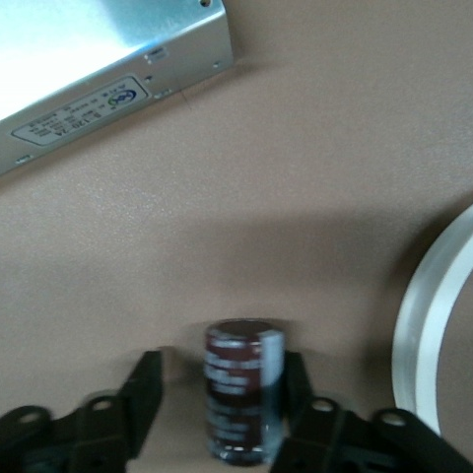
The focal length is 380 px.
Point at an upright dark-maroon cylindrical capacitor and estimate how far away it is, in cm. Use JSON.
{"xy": [241, 389], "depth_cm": 13.7}
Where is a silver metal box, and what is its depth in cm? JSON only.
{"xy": [55, 69], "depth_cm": 11.9}
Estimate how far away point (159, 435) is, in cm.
16.2
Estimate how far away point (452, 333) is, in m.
0.155
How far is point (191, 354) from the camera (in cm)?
16.0
